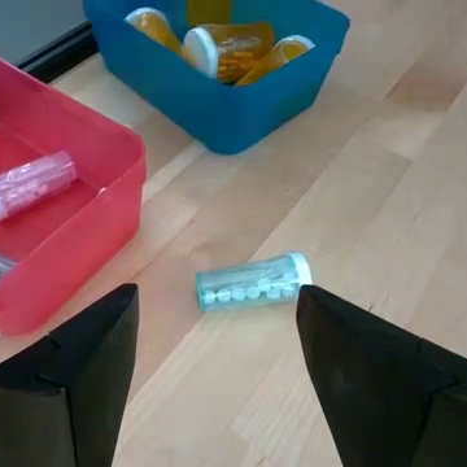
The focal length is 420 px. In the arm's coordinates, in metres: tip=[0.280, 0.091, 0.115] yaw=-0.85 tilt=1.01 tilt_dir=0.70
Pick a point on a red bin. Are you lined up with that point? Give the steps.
Red bin: pixel (59, 260)
Where the gripper would land if lowered vertically: (193, 433)
Error right in the picture ≈ -0.069 m
Error up in the picture ≈ 0.070 m
Picture right, in the arm's axes = (cos(yaw), sin(yaw)) = (cos(-0.85), sin(-0.85)) = (0.660, -0.751)
Picture up, in the arm's axes = (-sin(yaw), cos(yaw)) = (0.751, 0.660)
Move = error right × picture right + error up × picture up = -0.069 × (0.660, -0.751) + 0.070 × (0.751, 0.660) = (0.007, 0.098) m
Target = tip + move = (0.280, 0.091) + (0.007, 0.098) = (0.287, 0.189) m
Length of the move = √(0.007² + 0.098²) = 0.098 m
Lined up (within 0.02 m)? 0.098 ≥ 0.02, so no
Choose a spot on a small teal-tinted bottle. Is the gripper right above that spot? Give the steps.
Small teal-tinted bottle: pixel (251, 284)
Where the gripper would land if lowered vertically: (193, 433)
Error right in the picture ≈ 0.033 m
Error up in the picture ≈ 0.075 m
Picture right, in the arm's axes = (cos(yaw), sin(yaw)) = (cos(-0.85), sin(-0.85)) = (0.660, -0.751)
Picture up, in the arm's axes = (-sin(yaw), cos(yaw)) = (0.751, 0.660)
Move = error right × picture right + error up × picture up = 0.033 × (0.660, -0.751) + 0.075 × (0.751, 0.660) = (0.078, 0.025) m
Target = tip + move = (0.280, 0.091) + (0.078, 0.025) = (0.358, 0.116) m
Length of the move = √(0.078² + 0.025²) = 0.082 m
Lined up (within 0.02 m)? 0.082 ≥ 0.02, so no
